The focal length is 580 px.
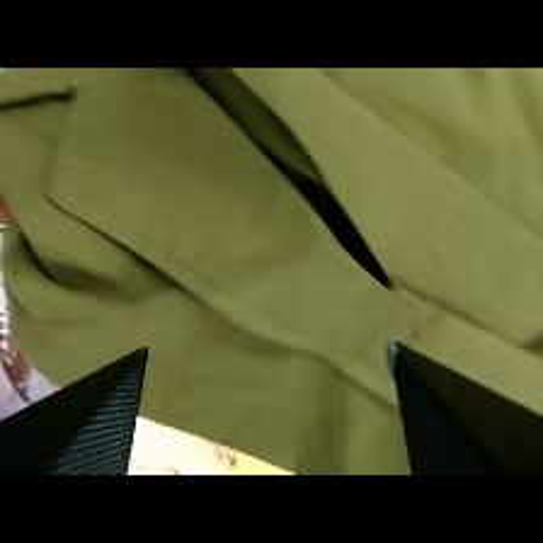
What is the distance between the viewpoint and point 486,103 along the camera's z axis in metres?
0.29

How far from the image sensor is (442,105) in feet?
0.95

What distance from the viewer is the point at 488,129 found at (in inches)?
11.67

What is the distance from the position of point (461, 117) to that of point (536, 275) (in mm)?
90

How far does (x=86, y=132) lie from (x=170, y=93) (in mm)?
44

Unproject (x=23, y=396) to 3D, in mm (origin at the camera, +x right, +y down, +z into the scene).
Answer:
(-114, 58, 289)

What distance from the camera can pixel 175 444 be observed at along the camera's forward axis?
30.6 centimetres

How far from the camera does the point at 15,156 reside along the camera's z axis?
26.8cm

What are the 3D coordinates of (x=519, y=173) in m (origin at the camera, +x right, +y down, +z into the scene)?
(0.139, -0.056, 0.303)

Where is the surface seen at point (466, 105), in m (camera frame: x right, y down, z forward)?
(0.107, -0.088, 0.292)

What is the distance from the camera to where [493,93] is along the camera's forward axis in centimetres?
29.4

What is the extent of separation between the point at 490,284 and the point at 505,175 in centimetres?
5.7

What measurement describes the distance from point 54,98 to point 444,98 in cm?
18.8

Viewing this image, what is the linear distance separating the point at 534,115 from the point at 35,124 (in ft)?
0.81

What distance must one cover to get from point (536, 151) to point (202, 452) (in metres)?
0.23

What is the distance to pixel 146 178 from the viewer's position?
271 mm

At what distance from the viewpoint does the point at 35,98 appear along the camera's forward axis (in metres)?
0.26

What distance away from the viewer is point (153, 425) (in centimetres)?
30.1
